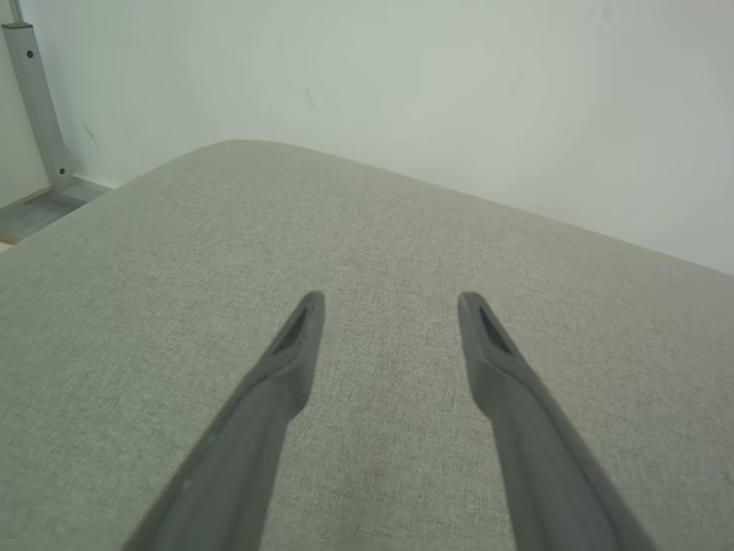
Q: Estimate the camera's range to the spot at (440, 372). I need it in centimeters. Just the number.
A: 21.9
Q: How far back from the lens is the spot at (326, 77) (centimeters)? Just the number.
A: 58.0
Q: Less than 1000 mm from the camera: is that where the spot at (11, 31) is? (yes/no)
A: Yes
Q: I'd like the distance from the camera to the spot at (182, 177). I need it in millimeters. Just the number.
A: 367
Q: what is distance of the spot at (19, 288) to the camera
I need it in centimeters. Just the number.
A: 23.4
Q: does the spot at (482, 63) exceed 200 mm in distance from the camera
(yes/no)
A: Yes
